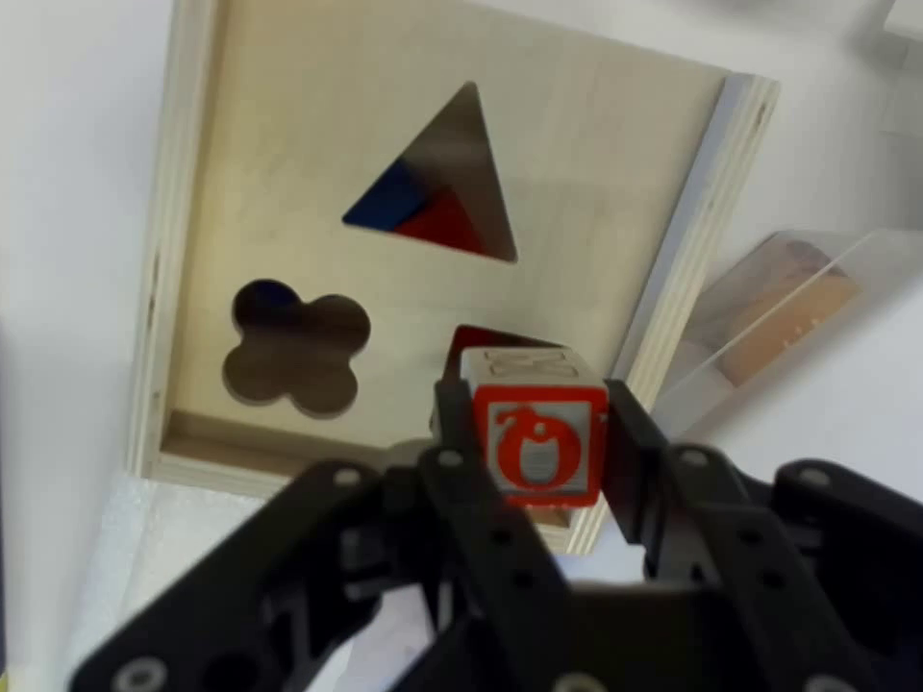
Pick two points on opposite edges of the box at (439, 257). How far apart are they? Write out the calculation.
Real size ≈ 14.1 cm
Opposite edges: (151, 224), (700, 287)
Size in the image = √((700 − 151)² + (287 − 224)²) = 553 px
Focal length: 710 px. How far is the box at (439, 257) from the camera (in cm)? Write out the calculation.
Depth = focal length × real size / size in the image = 710 × 14.1 / 553 = 18.1 cm
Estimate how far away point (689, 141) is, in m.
0.180
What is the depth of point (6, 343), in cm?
32.5
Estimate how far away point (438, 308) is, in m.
0.197
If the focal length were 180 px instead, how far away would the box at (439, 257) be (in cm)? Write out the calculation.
Depth = focal length × real size / size in the image = 180 × 14.1 / 553 = 4.6 cm
